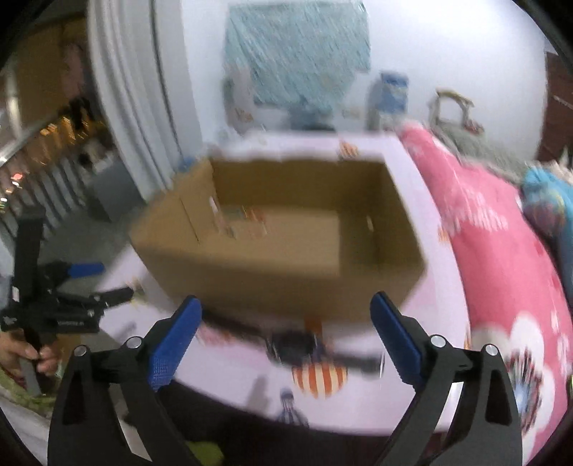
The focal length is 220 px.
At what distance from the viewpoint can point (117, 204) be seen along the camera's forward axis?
3.991ft

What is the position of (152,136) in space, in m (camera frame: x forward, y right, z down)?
(1.225, -0.918, -0.707)

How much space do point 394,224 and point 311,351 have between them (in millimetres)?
174

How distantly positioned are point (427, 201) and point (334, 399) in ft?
1.301

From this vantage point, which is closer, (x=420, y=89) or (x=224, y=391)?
(x=224, y=391)

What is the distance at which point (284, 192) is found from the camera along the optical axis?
0.375 m

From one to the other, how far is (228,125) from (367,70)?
56.13 inches

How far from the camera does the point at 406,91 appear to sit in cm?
130.0

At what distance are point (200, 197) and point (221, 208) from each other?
7.9 cm

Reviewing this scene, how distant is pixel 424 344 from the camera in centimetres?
6.4

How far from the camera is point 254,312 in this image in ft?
0.832

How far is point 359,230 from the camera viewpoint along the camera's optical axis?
35.3 cm

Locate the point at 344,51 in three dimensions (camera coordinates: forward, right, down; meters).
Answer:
(1.332, 0.521, -1.584)

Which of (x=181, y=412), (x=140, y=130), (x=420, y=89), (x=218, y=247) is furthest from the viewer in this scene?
(x=420, y=89)

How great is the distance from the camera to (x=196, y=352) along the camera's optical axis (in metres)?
0.227

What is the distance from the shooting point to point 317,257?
0.318 metres

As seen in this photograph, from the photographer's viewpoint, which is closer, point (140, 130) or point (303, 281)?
point (303, 281)
